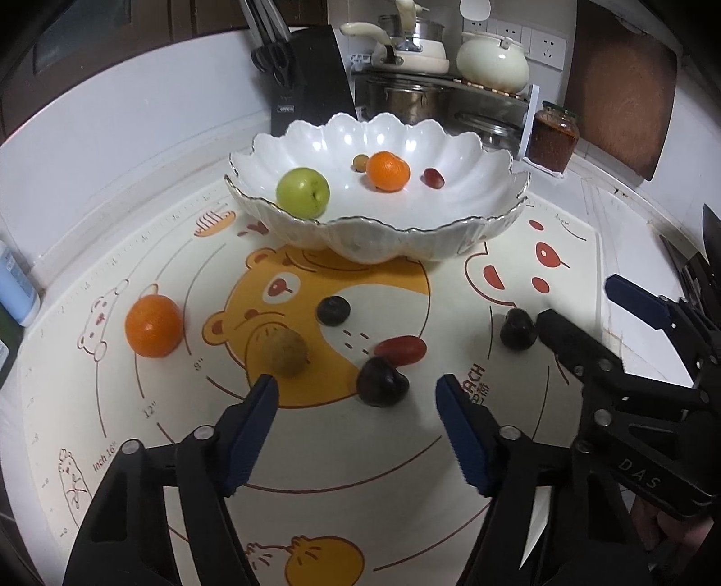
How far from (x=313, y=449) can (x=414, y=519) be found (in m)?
0.066

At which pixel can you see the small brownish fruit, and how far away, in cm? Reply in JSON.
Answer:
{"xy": [359, 161], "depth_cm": 30.6}

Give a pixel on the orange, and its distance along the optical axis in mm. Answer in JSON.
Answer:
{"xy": [388, 170], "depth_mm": 257}

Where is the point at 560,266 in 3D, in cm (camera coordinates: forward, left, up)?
(22.7, -20.9, 4.1)

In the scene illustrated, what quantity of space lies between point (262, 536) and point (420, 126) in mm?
436

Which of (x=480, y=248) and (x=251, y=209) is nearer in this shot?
(x=251, y=209)

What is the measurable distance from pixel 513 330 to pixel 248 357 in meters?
0.172

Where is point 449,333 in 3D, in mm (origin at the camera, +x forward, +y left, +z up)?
(179, -63, -19)

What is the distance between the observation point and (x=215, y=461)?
0.062m

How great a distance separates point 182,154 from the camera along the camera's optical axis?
0.341m

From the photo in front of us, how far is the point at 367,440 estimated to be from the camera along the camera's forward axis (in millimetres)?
136

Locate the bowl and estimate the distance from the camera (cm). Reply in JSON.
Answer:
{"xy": [473, 149], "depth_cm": 27.3}

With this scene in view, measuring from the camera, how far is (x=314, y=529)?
0.341 ft

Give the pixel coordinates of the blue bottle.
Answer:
(14, 293)

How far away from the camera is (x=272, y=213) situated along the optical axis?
0.507 ft

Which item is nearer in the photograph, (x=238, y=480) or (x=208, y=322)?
(x=238, y=480)

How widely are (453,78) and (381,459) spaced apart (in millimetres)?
646

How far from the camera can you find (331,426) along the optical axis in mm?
141

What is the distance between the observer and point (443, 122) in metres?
0.513

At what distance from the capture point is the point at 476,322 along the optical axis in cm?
18.4

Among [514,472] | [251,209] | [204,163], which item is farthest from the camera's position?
[204,163]
